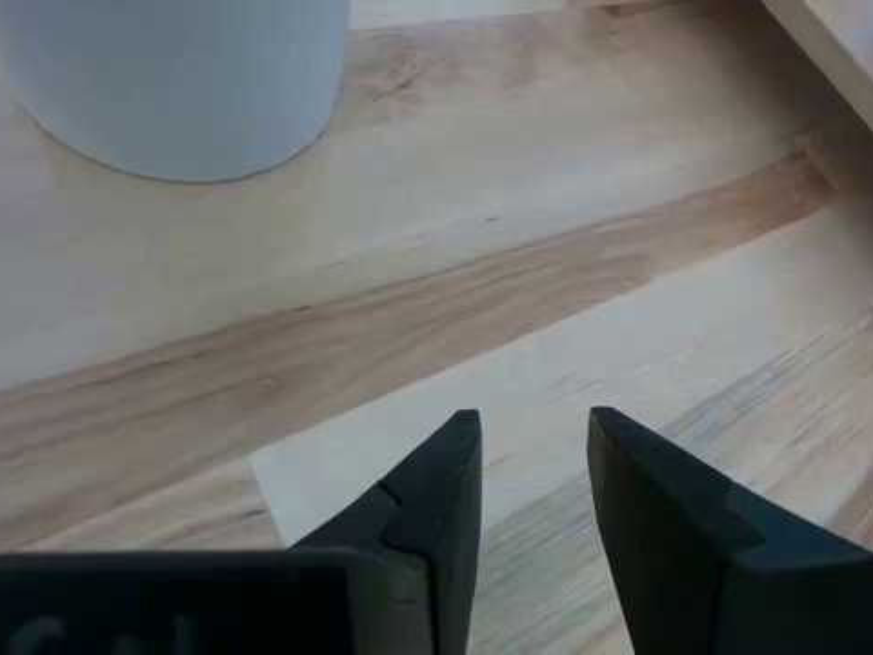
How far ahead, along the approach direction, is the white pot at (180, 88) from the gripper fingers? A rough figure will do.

roughly 5 cm

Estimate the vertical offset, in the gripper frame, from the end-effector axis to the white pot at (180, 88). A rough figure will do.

up 6 cm

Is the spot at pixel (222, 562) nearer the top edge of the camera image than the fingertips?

no

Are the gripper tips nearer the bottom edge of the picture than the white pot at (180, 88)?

yes

